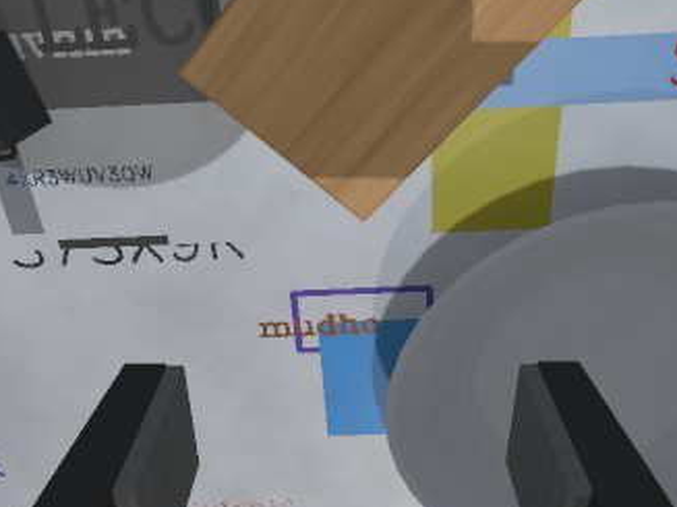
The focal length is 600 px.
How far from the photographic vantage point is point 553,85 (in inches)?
6.54

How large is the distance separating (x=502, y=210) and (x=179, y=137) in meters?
0.100

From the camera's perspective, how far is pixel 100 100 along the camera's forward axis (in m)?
0.172

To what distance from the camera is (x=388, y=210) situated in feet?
0.609

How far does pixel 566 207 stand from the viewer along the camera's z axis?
0.602 feet

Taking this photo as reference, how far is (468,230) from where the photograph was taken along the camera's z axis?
0.617 feet

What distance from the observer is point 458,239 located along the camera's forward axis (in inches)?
7.47

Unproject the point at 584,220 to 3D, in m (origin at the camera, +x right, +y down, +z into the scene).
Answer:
(0.067, -0.009, 0.160)

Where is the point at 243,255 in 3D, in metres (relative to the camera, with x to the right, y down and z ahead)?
(-0.031, 0.001, 0.195)

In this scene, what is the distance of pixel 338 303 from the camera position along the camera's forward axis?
0.202m

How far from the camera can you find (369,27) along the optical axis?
130mm
